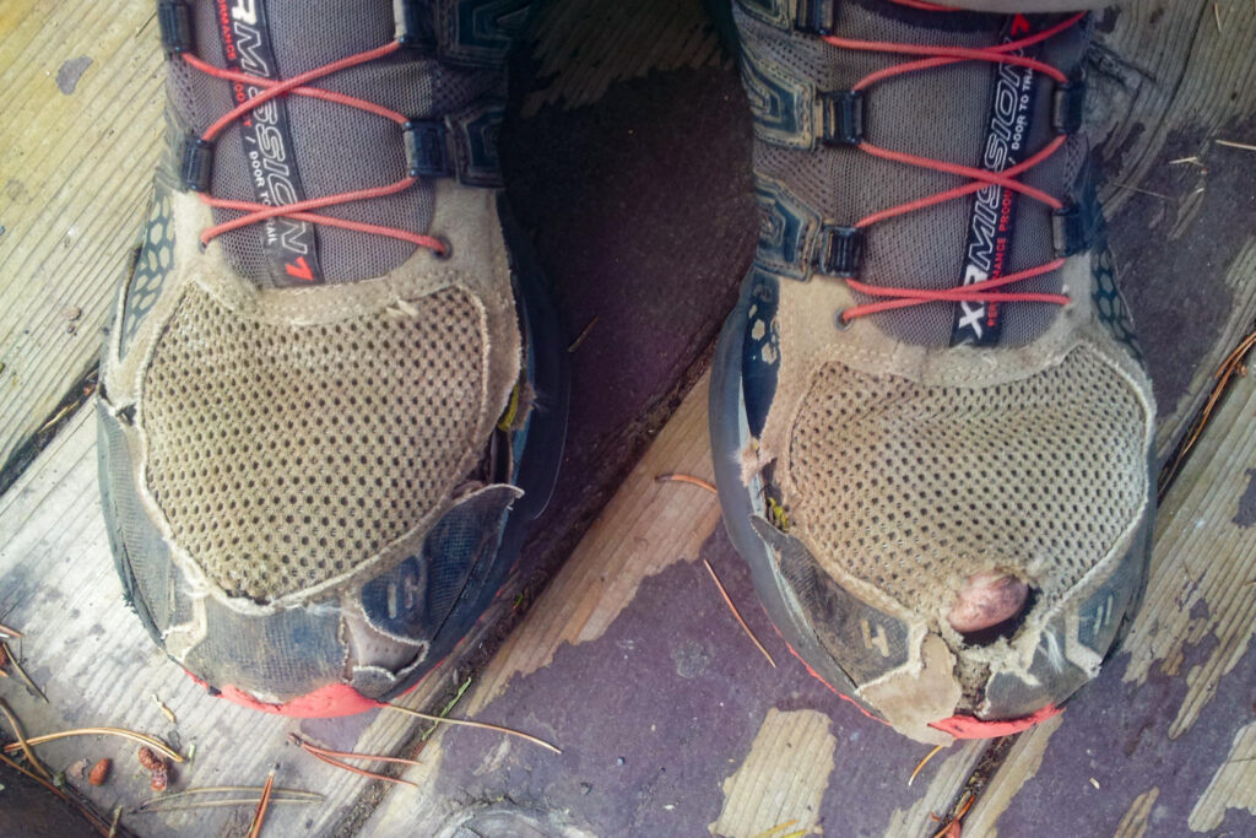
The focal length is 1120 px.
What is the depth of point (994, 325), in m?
0.220
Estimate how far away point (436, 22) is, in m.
0.217
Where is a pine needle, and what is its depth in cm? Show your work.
Position in the image: (202, 790)
Edge pixels: (133, 810), (325, 798)
Size in pixels = √((325 − 133)² + (810 − 798)²) = 192 px
Physical size ≈ 5.0 cm
Distance = focal length × physical size ÷ size in pixels = 1120 × 5.0 ÷ 192 = 29.2 cm
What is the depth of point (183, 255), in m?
0.221
